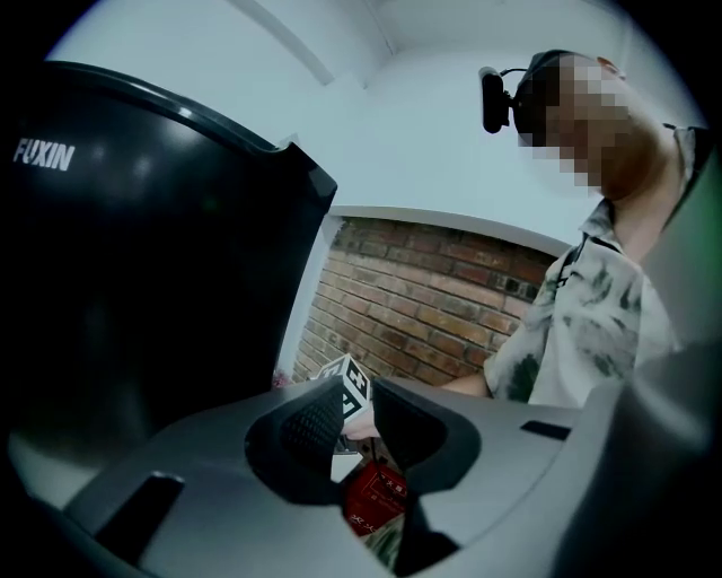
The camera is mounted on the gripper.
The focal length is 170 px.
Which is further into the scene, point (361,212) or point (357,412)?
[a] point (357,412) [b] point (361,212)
b
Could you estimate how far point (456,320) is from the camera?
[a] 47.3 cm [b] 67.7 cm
a
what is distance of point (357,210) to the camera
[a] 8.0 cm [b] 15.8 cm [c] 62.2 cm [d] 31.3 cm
c
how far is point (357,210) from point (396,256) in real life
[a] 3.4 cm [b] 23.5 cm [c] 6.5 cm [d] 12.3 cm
b
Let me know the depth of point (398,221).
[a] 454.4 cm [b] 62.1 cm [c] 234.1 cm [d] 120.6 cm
b
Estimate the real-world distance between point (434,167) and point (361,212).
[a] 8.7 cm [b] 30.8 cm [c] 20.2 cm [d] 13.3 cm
b
